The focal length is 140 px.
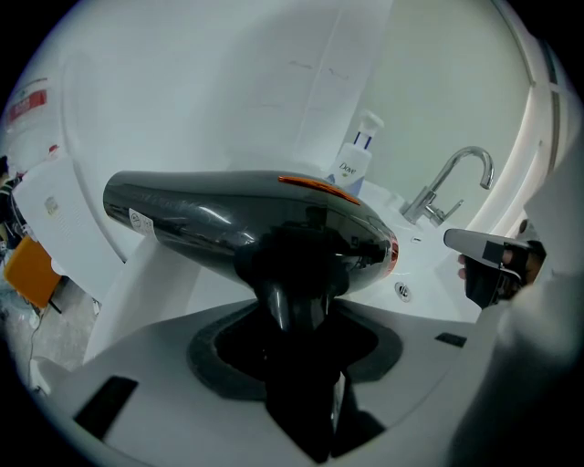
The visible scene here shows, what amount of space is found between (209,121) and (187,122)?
0.054 m

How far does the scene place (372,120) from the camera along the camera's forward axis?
135 millimetres

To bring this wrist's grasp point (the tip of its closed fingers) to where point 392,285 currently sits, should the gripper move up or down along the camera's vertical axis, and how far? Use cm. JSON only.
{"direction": "down", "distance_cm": 9.3}

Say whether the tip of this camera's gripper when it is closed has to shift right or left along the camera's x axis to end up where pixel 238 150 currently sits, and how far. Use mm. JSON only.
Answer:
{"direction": "left", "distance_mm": 125}

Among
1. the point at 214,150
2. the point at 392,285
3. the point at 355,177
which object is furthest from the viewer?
the point at 392,285

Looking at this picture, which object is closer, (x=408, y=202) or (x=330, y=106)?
(x=330, y=106)

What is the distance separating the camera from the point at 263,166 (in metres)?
0.285

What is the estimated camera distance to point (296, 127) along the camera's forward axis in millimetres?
237

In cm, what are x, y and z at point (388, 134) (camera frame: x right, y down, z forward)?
(29.7, -30.8, 32.6)

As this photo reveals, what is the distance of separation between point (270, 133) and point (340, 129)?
146mm

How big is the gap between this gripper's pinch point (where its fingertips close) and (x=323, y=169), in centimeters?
27.9

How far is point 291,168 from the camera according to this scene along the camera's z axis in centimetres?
29.1

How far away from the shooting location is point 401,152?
358 mm

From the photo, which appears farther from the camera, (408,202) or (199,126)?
(408,202)

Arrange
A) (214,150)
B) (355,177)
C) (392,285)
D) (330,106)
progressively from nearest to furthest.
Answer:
(355,177), (330,106), (214,150), (392,285)

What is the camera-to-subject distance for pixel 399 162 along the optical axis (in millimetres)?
380

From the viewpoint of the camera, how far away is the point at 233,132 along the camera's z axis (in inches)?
9.19

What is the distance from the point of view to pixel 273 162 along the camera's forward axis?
0.282m

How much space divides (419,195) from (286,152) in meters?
0.363

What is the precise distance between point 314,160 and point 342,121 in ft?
0.334

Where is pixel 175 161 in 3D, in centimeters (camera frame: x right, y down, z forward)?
(-28.5, -17.2, 25.2)

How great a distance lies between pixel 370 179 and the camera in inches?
16.39

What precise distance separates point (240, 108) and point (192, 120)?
110 millimetres

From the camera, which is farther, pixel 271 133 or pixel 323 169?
pixel 323 169

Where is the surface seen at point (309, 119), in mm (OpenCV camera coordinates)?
(33, -224, 228)

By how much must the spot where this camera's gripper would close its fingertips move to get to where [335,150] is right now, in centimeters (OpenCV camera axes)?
(8.5, -23.4, 16.1)
